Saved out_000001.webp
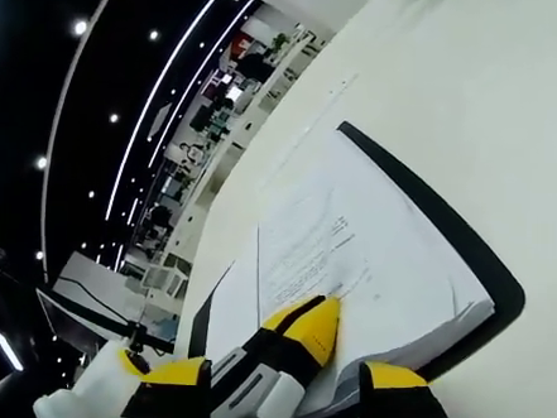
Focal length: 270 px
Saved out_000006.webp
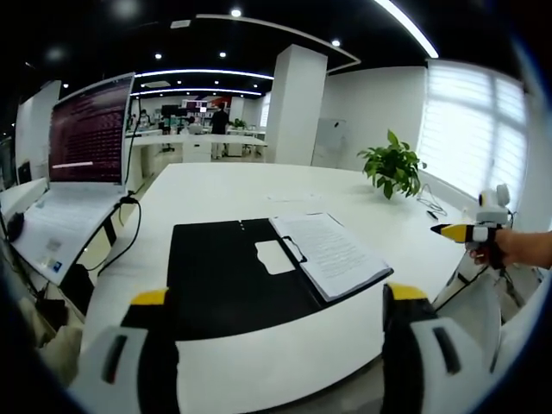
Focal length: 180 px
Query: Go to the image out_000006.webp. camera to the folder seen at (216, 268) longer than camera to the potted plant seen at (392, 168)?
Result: No.
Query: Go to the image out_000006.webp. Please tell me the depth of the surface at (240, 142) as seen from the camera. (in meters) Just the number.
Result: 2.37
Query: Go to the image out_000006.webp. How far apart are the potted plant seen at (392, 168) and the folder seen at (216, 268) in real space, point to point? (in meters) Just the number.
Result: 0.92
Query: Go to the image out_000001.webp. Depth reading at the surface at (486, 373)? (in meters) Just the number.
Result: 0.07
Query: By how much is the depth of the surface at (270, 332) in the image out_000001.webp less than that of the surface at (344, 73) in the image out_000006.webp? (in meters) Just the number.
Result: 2.82
